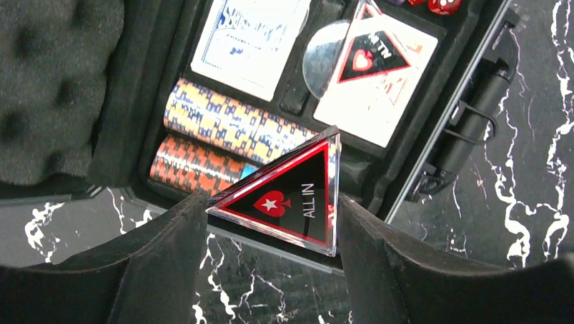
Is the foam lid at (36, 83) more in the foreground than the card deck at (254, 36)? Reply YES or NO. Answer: YES
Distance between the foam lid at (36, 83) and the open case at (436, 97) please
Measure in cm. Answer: about 26.8cm
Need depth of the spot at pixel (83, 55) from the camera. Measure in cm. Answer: about 18.8cm
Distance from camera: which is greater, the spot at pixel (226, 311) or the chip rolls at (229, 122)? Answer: the spot at pixel (226, 311)
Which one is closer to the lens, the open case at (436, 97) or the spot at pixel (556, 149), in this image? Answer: the open case at (436, 97)
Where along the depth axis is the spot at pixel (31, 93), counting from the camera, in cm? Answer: about 17.5cm
